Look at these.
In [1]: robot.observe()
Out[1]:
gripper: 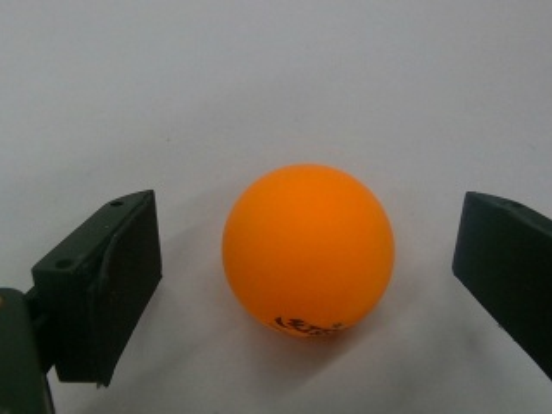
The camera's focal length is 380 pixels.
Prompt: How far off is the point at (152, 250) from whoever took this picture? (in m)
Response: 0.092m.

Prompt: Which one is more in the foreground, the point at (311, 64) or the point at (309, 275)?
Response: The point at (309, 275).

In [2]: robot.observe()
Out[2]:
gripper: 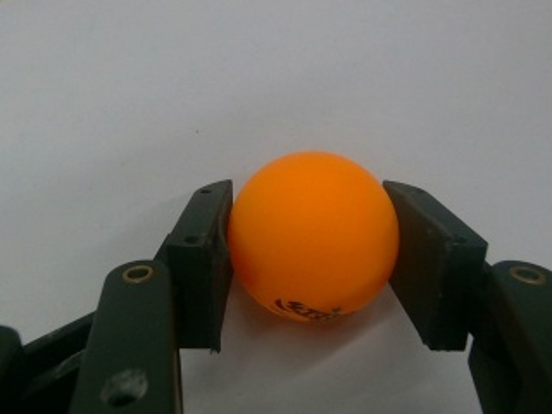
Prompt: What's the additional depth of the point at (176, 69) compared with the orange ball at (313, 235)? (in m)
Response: 0.080m.

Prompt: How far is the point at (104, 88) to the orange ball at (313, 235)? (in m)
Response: 0.116m.

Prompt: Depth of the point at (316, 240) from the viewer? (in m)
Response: 0.070m.

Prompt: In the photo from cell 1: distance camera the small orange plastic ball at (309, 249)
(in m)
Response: 0.077m.

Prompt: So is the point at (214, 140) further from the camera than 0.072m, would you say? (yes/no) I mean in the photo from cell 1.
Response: Yes.

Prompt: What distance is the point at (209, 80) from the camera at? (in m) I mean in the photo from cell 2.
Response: 0.147m.

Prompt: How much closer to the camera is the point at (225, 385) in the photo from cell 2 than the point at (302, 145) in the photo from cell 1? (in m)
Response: 0.040m.

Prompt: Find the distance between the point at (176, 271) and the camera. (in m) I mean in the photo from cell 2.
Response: 0.072m.

